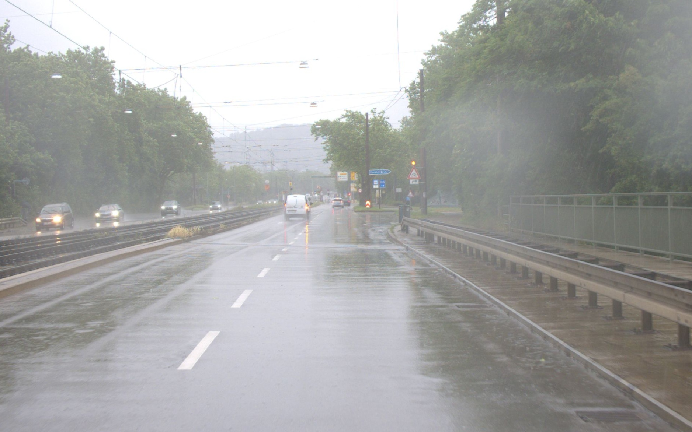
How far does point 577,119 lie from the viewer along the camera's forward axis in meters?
52.5

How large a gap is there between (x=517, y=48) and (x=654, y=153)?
25.9 feet

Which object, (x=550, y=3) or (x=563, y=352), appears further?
(x=550, y=3)

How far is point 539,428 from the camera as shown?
8316 millimetres

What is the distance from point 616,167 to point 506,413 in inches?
1460

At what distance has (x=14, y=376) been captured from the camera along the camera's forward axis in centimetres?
1066

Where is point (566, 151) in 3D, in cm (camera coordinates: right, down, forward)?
(784, -229, 4501)

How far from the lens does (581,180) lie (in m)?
49.8

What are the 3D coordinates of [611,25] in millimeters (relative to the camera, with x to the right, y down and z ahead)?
(8294, -5893, 39424)

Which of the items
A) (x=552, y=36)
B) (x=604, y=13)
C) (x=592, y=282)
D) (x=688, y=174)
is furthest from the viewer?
(x=552, y=36)

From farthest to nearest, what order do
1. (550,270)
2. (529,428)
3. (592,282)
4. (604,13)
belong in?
(604,13)
(550,270)
(592,282)
(529,428)

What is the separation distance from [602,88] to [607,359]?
29127mm

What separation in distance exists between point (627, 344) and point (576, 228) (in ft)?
76.7

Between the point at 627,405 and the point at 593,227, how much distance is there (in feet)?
78.5

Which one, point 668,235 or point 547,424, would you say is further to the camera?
point 668,235

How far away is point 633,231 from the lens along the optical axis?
28090mm

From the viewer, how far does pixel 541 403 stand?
932cm

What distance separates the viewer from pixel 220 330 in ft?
46.5

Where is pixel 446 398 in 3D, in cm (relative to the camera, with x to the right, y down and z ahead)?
(76, 137, 953)

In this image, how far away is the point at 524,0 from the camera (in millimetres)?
46623

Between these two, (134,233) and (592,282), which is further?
(134,233)

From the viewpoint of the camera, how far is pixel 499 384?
396 inches

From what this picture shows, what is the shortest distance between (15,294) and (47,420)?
10.4 metres
